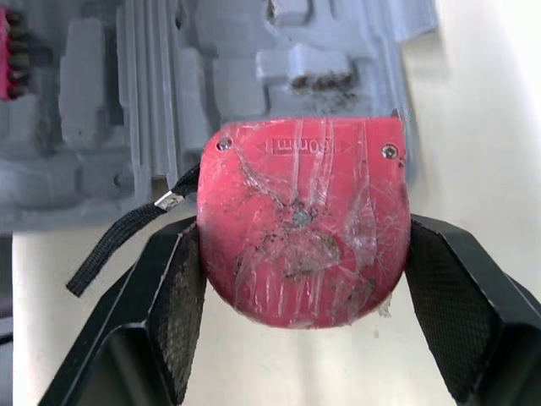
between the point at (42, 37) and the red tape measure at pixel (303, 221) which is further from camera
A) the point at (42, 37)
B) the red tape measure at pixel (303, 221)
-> A)
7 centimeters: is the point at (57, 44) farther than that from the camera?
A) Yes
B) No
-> A)
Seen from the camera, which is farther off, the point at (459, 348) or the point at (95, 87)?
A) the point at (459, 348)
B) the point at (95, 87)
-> B)
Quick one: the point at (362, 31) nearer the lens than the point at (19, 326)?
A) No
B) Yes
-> A)
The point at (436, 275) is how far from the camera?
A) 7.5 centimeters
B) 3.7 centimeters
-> A)
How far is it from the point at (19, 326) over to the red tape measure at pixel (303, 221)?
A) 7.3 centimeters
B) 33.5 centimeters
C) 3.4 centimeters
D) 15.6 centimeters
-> D)
